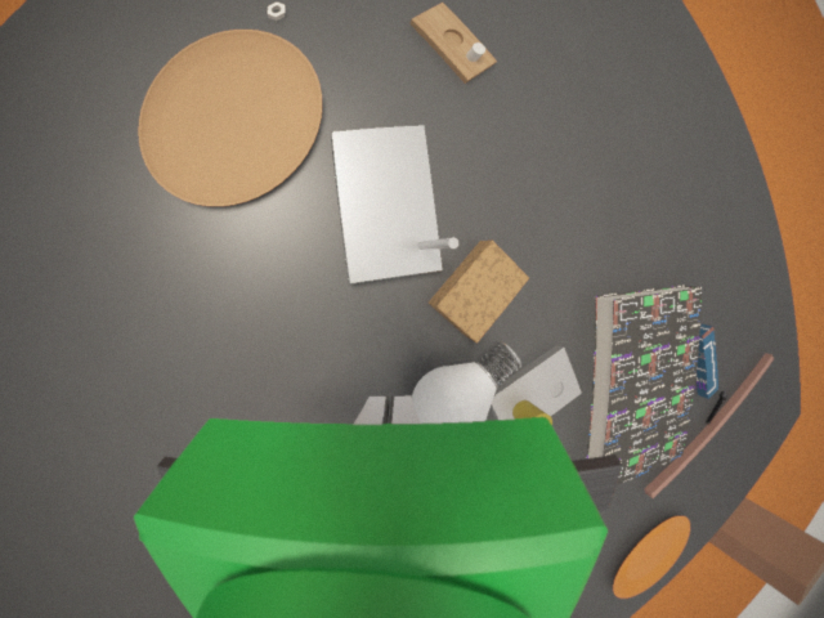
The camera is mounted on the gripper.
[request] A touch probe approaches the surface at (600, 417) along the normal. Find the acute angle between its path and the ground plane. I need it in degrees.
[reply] 1
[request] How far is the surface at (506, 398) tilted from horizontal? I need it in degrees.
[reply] 1
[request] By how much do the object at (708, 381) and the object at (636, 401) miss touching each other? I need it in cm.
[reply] 1.6
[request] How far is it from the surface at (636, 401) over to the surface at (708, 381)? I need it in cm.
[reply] 13.6
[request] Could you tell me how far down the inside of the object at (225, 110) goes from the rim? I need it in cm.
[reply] 0.8
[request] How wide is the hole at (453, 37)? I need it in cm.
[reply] 1.7
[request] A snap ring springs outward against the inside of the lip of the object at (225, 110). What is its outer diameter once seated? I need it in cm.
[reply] 13.6
